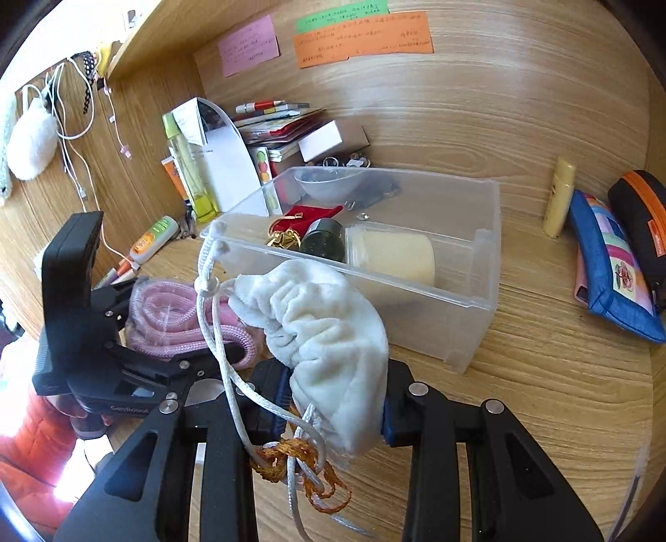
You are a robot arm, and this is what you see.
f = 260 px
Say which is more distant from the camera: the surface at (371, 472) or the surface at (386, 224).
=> the surface at (386, 224)
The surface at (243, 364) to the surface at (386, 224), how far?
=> about 232 millimeters
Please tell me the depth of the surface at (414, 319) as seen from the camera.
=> about 152 millimeters
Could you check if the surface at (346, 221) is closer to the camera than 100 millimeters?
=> no
